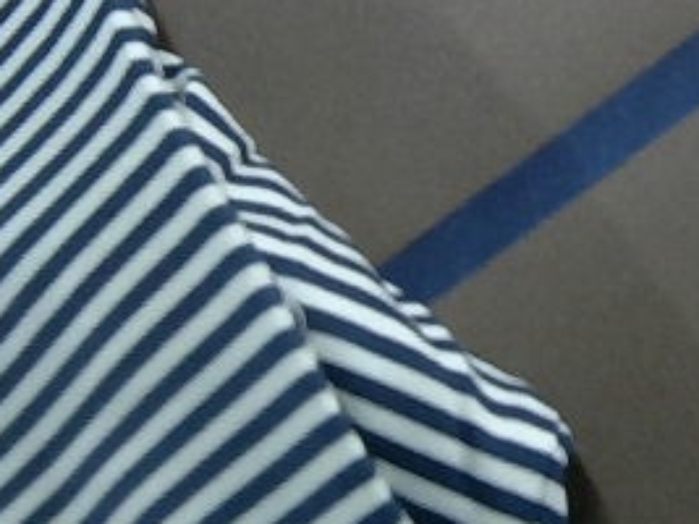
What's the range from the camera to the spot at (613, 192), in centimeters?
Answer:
18.4 centimeters
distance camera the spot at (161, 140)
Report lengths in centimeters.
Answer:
19.1 centimeters
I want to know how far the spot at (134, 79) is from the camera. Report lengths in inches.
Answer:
7.6 inches
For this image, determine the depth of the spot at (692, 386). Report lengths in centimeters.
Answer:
17.8 centimeters
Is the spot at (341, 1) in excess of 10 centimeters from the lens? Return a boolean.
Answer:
true
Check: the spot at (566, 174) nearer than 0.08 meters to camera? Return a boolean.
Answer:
false
